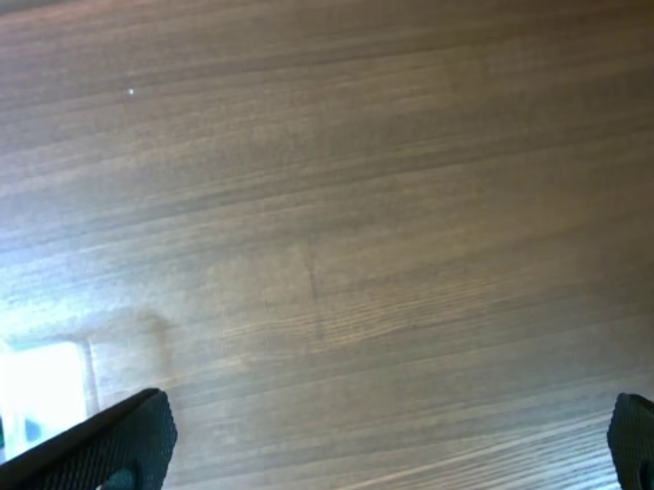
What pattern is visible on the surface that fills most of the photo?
The surface shows a streaked wood-grain pattern.
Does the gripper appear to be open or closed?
It appears open.
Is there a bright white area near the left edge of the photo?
Yes, a bright white area is visible near the left edge.
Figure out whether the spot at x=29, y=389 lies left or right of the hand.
That's left.
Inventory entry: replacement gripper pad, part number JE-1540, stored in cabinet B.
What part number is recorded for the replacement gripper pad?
The recorded part number is JE-1540.
